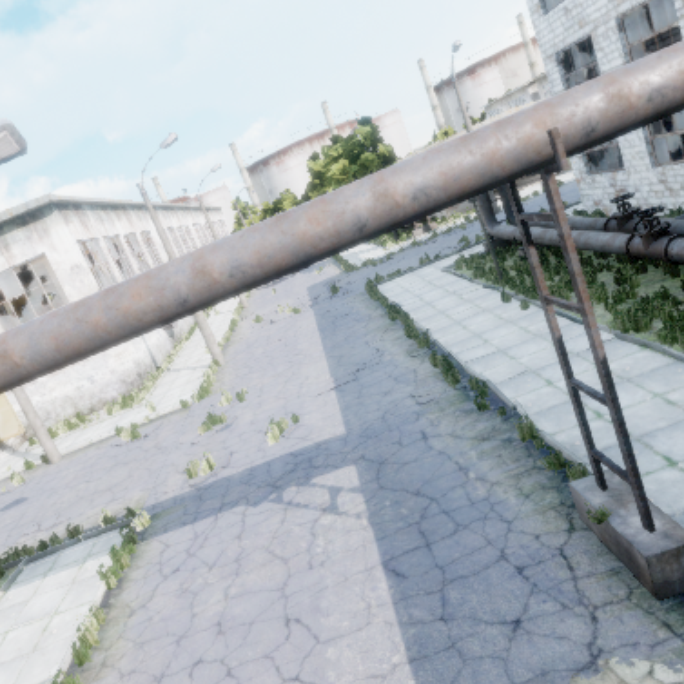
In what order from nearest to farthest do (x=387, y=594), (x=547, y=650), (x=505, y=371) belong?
(x=547, y=650) → (x=387, y=594) → (x=505, y=371)

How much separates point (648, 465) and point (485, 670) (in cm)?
424

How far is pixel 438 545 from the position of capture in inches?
350

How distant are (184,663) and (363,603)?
2.82 meters

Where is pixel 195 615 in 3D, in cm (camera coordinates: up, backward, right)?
(-452, -919, -244)

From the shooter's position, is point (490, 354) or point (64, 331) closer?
point (64, 331)

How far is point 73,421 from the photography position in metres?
26.6

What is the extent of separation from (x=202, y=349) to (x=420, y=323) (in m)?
16.6

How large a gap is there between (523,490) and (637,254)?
9.34 m

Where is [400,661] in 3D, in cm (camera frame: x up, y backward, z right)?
(-387, -701, 67)

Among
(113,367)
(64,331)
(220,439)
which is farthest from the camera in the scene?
(113,367)

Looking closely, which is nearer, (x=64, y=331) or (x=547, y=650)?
(x=64, y=331)

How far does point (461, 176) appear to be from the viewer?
5579 millimetres

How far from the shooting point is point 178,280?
553 cm

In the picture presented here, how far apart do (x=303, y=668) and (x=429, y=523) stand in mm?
3111

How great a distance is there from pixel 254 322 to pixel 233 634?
27.1 m

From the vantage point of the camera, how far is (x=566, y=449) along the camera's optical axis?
32.6ft

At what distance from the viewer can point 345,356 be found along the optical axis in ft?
67.6

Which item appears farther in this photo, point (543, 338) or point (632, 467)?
point (543, 338)

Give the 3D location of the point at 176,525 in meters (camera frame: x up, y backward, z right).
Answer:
(-4.14, -12.60, -3.75)

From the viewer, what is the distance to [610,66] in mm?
22042

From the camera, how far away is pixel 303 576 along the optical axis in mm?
9255

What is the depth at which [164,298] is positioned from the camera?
18.2 ft
